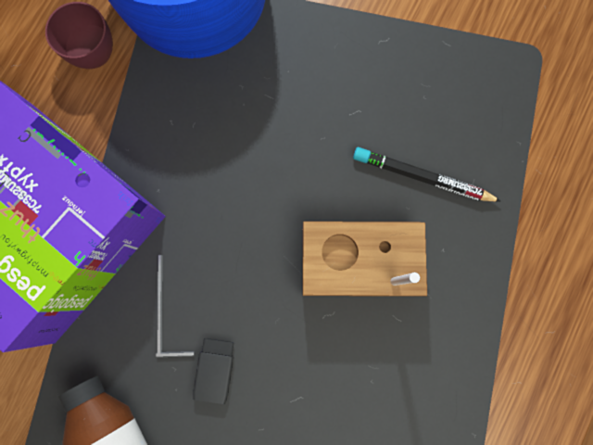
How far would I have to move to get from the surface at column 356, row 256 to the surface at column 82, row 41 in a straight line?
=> Roughly 29.9 centimetres.
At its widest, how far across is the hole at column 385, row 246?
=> Roughly 0.9 centimetres.
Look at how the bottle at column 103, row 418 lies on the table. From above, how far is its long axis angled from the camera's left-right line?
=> Roughly 61°.
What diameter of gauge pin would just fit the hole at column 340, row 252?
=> Roughly 2.8 centimetres.
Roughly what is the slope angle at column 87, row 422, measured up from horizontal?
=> Roughly 33°.
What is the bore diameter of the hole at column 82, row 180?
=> Roughly 1.0 centimetres.
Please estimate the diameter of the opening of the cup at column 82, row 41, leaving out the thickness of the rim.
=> Roughly 4.6 centimetres.
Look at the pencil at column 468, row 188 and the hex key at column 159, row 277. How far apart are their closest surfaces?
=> Roughly 17.8 centimetres.
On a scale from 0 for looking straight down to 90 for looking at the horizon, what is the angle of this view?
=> Roughly 8°.
